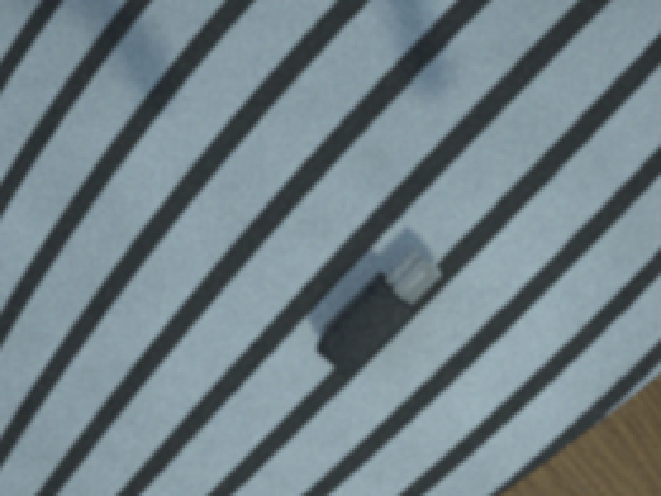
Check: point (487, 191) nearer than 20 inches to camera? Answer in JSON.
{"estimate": true}
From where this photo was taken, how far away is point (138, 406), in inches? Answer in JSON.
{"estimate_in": 9.6}
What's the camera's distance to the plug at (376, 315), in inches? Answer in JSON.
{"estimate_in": 8.4}
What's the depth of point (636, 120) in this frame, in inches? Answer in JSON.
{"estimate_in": 8.0}
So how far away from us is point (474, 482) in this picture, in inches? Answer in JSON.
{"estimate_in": 9.6}
